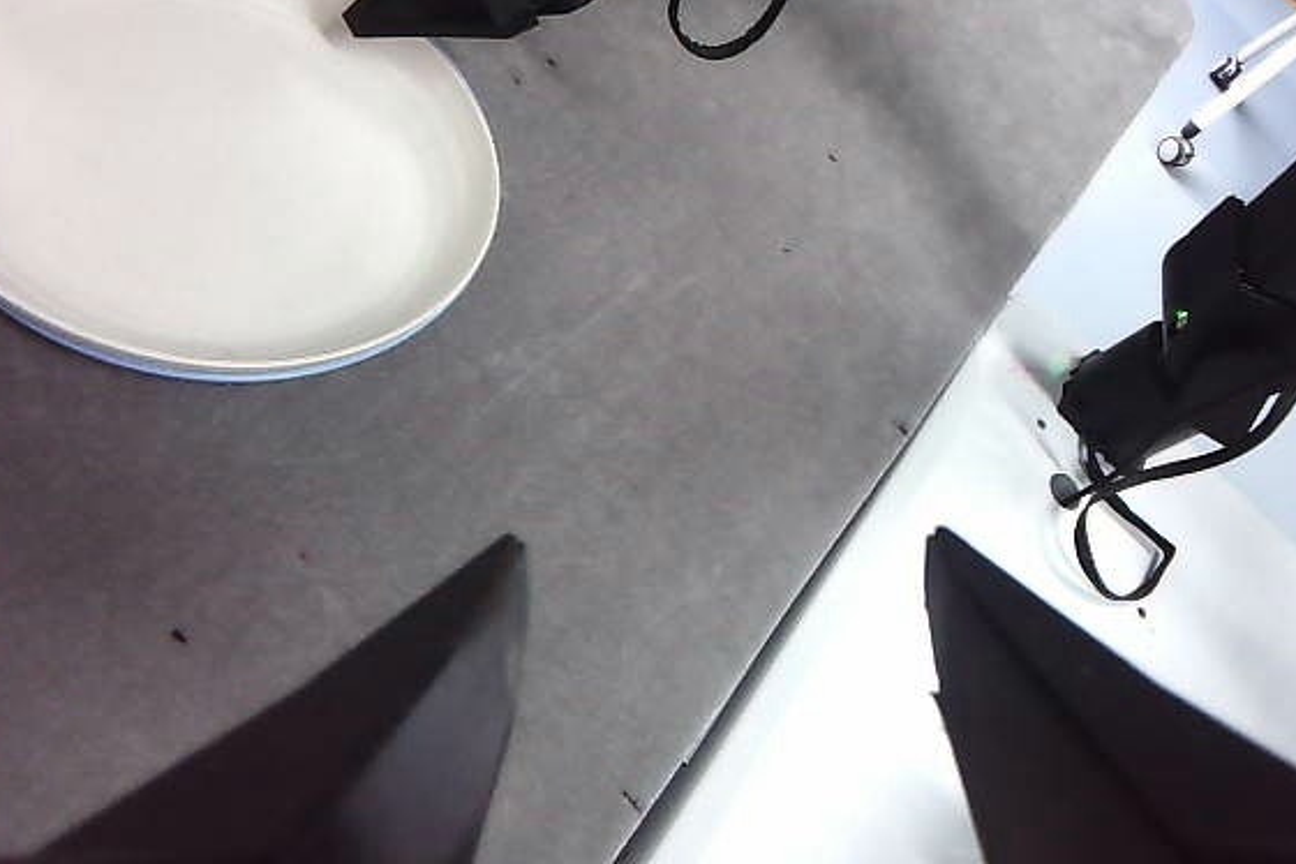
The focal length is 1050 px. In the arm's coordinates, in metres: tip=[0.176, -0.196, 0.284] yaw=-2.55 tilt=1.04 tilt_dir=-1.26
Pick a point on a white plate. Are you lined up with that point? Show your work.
White plate: at (206, 151)
Spot straight below the gripper: below the image
Gap right in the image ≈ -0.106 m
Gap up in the image ≈ 0.234 m
Image right, in the arm's axes = (cos(yaw), sin(yaw)) = (cos(-2.55), sin(-2.55)) = (-0.830, -0.558)
Image up, in the arm's axes = (-sin(yaw), cos(yaw)) = (0.558, -0.830)
Move = gap right · image right + gap up · image up = -0.106 · (-0.830, -0.558) + 0.234 · (0.558, -0.830) = (0.219, -0.135) m
Target = tip + move = (0.176, -0.196) + (0.219, -0.135) = (0.395, -0.331) m
Length of the move = √(0.219² + (-0.135)²) = 0.257 m
Lined up (within 0.02 m)? 0.257 ≥ 0.02, so no
